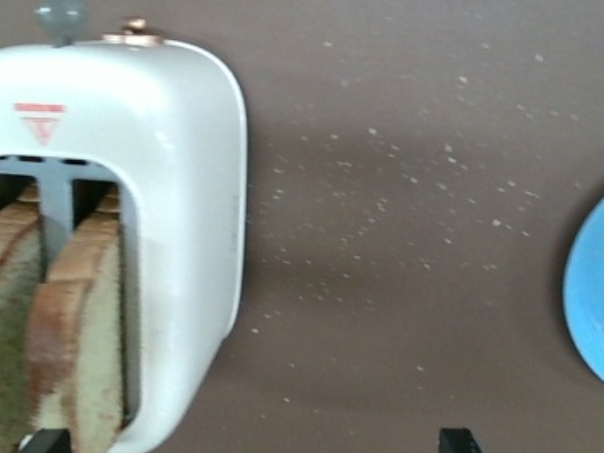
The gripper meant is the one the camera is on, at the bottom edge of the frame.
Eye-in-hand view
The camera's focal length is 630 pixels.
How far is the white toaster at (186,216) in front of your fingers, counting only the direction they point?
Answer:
147mm
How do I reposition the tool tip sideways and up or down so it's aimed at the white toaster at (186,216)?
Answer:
left 44mm; up 45mm
